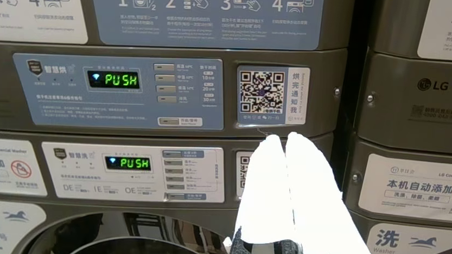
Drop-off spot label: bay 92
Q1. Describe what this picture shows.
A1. Two white gripper fingers are in front of dark laundry machines with blue and white control panels, green lit displays, QR codes and Chinese labels.

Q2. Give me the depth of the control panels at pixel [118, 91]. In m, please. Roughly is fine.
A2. 0.50

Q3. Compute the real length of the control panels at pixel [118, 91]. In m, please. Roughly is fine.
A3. 0.28

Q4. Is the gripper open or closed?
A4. The gripper looks closed or nearly closed, with its two white fingers side by side.

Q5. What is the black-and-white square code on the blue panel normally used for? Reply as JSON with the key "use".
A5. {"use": "scanning with a phone to open a link or service"}

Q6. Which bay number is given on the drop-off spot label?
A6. The label gives bay 92.

